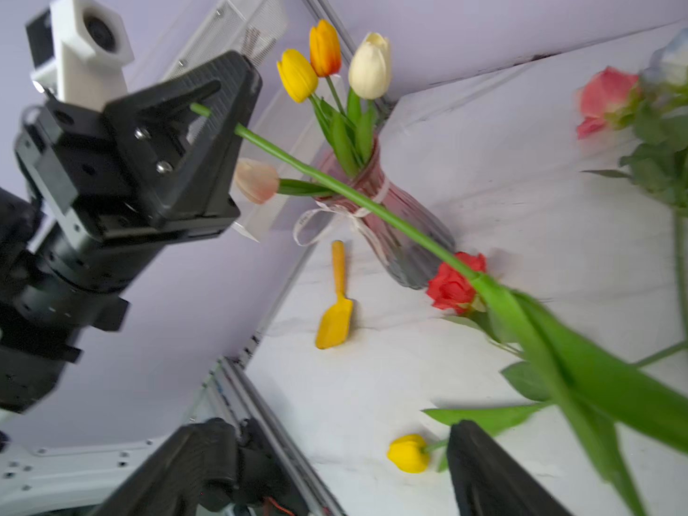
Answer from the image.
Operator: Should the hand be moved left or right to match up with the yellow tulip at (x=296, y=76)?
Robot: left
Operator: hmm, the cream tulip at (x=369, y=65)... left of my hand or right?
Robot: right
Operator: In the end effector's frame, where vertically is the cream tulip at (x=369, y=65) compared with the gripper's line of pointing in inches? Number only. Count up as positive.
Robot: 4.1
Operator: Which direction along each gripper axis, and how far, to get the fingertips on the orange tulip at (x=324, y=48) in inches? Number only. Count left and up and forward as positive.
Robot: 0.1, 4.8, 11.9
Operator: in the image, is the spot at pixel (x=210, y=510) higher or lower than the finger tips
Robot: lower
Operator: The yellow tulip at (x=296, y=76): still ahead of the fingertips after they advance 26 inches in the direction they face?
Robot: no
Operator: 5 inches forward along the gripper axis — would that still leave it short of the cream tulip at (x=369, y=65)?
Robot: yes
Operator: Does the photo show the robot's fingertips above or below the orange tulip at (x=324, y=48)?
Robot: below
